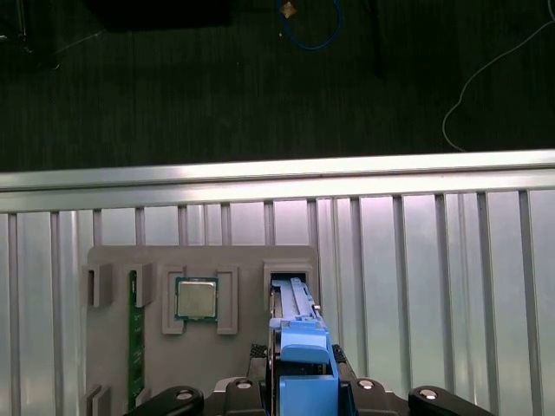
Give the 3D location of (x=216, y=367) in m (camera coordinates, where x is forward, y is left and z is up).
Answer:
(0.303, 0.054, -0.138)

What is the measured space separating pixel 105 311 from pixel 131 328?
4.1cm

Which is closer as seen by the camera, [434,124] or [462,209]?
[462,209]

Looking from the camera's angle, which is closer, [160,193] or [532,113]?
[160,193]

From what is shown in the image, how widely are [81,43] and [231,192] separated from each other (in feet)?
3.808

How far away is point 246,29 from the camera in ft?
3.757

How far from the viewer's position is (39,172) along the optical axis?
313 mm

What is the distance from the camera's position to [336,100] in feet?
3.731

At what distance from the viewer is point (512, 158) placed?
1.042ft

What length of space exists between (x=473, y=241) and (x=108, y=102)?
1162mm

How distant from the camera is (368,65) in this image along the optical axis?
1.148 m

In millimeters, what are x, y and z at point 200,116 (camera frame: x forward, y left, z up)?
(1124, 252, 313)

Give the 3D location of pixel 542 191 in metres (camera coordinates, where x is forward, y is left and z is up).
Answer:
(0.318, -0.249, 0.019)

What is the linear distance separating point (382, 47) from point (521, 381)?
1.114 meters

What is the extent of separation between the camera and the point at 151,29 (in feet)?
3.738

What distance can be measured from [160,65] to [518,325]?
1.180 m

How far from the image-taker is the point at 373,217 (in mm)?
317

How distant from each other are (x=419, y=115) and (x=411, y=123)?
3.9 cm

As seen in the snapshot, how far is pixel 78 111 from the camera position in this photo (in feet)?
3.684

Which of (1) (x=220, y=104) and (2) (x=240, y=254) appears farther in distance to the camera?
(1) (x=220, y=104)

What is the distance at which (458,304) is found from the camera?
1.031 feet
